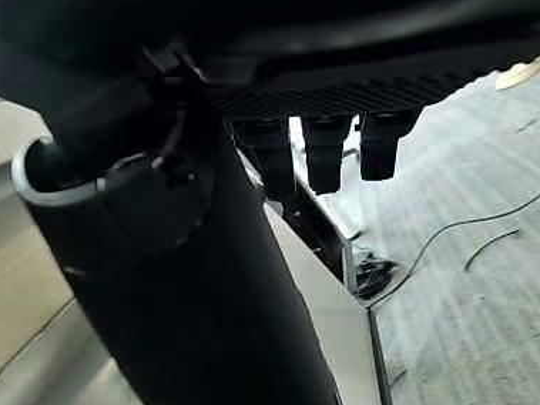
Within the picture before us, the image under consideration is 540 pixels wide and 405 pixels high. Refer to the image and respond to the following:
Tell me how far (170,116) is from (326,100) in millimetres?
26

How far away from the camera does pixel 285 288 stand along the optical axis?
0.072 m

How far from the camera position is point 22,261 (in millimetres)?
125

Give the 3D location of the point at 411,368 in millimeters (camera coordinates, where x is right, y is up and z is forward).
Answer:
(269, -318, 804)

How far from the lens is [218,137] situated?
6.3cm

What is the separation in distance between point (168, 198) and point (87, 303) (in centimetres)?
1.8

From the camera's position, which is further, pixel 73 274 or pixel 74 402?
pixel 74 402

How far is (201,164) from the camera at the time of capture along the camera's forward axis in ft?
0.195

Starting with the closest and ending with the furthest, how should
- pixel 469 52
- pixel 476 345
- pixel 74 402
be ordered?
pixel 469 52 → pixel 74 402 → pixel 476 345

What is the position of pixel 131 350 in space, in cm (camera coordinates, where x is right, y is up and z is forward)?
(-2.1, -2.2, 6.3)

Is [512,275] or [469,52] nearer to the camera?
[469,52]

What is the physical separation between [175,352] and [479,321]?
2.777 ft

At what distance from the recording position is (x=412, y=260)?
111.0 centimetres

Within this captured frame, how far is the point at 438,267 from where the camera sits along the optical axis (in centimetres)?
100.8

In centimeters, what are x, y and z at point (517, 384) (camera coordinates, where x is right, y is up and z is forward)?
(37.2, -27.3, 63.3)

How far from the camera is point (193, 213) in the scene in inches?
2.37

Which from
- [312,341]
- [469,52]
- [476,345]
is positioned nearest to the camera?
[469,52]

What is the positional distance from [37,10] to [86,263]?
0.030m

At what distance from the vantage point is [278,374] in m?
0.071

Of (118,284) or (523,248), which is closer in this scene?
(118,284)

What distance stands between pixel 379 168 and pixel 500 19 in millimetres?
106

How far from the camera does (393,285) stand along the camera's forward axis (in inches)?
42.27
